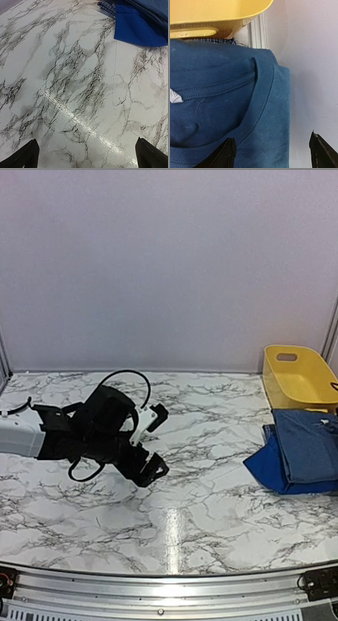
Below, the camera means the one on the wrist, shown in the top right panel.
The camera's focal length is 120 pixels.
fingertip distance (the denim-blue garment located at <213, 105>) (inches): 2.6
